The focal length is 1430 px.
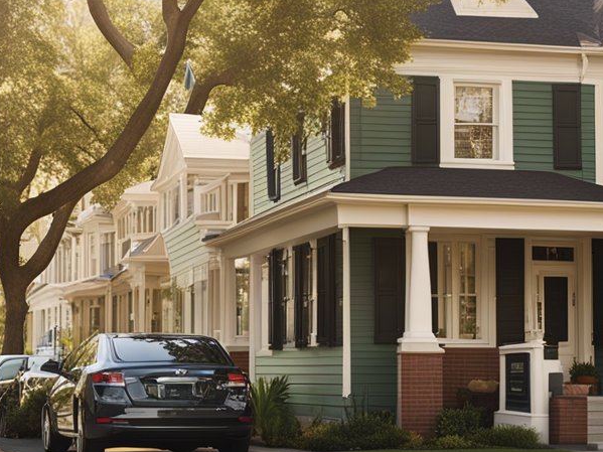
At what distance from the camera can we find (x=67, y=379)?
20.4 m

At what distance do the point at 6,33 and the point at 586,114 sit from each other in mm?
14245

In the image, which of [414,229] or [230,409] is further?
[414,229]

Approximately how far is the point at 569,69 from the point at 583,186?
2.41 metres

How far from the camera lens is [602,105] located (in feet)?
88.5

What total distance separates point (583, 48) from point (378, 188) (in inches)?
204

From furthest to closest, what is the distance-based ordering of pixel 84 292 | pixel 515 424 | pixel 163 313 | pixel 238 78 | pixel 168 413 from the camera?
pixel 84 292
pixel 163 313
pixel 238 78
pixel 515 424
pixel 168 413

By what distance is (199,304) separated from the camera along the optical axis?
37.4 metres

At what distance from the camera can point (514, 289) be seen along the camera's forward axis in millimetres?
26185

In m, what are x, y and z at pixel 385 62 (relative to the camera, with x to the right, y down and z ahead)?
(1.43, -2.80, 24.69)

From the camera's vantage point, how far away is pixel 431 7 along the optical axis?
27.5 m

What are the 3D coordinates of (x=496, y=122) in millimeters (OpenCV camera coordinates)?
(3586, -1908, 26538)

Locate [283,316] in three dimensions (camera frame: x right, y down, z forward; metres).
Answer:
(-0.37, 1.85, 29.32)

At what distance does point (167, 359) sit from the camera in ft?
61.8

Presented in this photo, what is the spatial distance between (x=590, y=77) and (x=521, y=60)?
1.36 m

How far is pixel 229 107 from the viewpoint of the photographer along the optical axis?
27671 mm

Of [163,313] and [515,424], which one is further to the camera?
[163,313]

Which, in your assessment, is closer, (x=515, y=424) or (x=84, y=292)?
(x=515, y=424)

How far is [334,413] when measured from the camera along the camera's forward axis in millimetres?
25443

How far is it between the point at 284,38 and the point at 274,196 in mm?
5363

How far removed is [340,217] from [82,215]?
41750 millimetres

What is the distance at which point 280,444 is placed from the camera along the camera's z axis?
77.2ft

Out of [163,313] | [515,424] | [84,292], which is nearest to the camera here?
[515,424]
